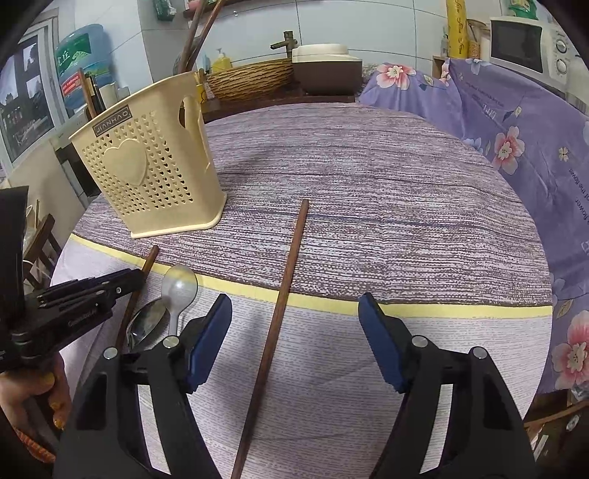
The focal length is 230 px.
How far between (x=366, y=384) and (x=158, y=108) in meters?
0.24

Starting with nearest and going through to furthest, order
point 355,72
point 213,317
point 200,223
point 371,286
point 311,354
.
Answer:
1. point 213,317
2. point 311,354
3. point 371,286
4. point 200,223
5. point 355,72

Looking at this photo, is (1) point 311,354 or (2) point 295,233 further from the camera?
(2) point 295,233

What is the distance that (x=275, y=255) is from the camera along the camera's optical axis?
19.1cm

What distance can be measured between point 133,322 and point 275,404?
0.427 feet

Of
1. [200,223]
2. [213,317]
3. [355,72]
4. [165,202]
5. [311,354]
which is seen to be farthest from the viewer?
[355,72]

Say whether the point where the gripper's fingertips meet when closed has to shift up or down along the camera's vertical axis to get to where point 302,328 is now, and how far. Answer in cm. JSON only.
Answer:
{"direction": "down", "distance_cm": 2.4}

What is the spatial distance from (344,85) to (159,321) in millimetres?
763

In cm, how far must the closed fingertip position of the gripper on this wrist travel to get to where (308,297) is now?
3.2

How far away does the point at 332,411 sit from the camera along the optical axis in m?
0.10

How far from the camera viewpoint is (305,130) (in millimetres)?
384

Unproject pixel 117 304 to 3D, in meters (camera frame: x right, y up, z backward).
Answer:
(-0.177, -0.067, -0.167)

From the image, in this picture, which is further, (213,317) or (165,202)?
(165,202)

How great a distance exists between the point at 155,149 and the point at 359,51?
115.5 centimetres

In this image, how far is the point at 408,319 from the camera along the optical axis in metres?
0.13

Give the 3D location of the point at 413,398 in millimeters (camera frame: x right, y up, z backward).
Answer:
(31, -42, -42)

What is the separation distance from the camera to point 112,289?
0.12 meters

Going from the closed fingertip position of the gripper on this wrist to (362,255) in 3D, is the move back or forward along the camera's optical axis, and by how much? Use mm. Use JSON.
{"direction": "forward", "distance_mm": 50}

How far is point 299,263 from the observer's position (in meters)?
0.18

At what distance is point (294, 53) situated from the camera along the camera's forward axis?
1.820 ft

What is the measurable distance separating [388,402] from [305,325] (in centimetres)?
7.6

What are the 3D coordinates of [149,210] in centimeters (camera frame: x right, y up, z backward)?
(-15.7, 2.9, -20.7)

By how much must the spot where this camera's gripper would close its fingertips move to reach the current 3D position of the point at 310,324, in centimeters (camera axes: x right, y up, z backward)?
(0.9, -2.2, -1.6)

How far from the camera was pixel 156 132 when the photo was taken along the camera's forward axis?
14.4 centimetres

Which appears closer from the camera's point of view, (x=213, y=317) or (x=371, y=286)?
(x=213, y=317)

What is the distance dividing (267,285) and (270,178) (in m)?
0.15

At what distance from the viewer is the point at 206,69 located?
2.962ft
